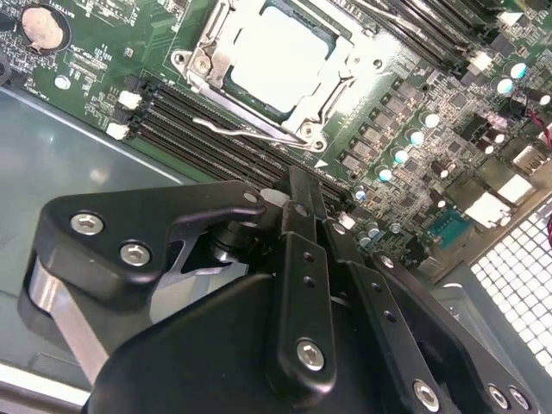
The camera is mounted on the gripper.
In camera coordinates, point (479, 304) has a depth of 0.20 metres.
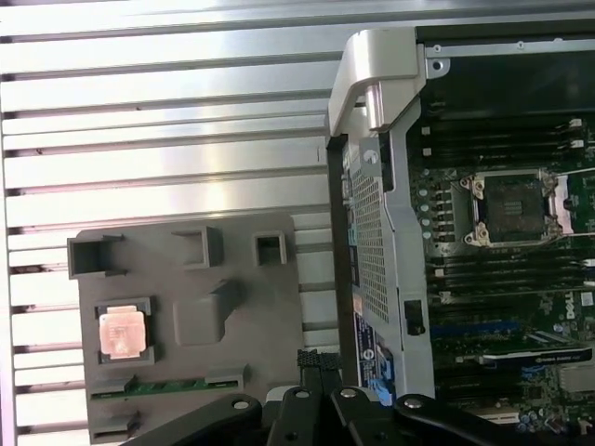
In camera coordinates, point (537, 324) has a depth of 0.36 metres.
